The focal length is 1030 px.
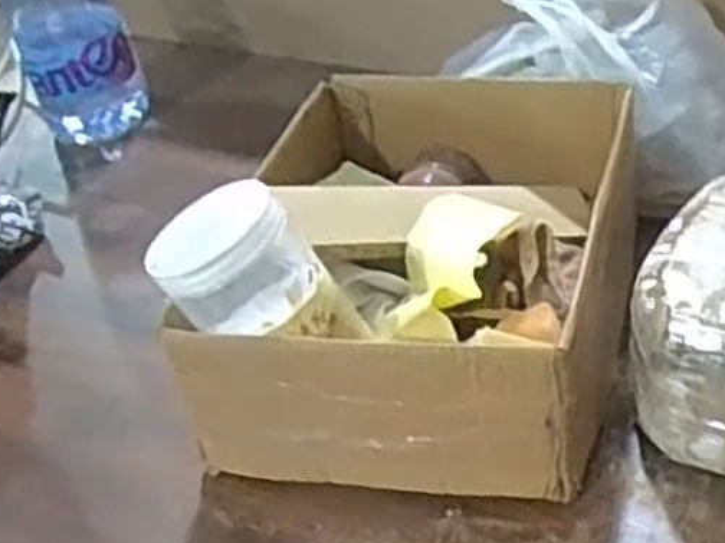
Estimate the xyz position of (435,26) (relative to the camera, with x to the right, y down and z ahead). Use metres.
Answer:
(0.077, -0.249, 1.088)

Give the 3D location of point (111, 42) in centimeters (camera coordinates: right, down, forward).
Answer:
(-22.5, -20.7, 101.1)

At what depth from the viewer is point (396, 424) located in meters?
0.60

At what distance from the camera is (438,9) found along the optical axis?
3.506ft

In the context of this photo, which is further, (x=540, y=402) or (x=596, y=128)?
(x=596, y=128)

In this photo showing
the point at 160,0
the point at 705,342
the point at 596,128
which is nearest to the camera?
the point at 705,342

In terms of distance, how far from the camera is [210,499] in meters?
0.67

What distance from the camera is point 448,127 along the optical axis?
830mm

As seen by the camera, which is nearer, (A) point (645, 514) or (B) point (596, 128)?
(A) point (645, 514)

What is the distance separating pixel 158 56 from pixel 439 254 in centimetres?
63.4

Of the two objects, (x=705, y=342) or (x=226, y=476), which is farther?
(x=226, y=476)

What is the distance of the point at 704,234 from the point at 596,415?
0.441 ft

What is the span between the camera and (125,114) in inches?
41.10

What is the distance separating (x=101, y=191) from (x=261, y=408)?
42.9cm

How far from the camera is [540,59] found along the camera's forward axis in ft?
2.65

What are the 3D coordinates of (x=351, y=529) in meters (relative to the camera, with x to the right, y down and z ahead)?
(-0.007, 0.159, 0.629)

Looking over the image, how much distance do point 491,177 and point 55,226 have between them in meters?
0.38

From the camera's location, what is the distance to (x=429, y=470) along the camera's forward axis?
0.62 meters

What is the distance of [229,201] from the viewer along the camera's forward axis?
60.0 centimetres

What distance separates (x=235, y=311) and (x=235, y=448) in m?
0.09

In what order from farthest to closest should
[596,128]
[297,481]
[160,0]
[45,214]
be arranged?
[160,0], [45,214], [596,128], [297,481]

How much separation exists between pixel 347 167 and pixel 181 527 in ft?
0.98

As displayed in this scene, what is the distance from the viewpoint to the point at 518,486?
604mm
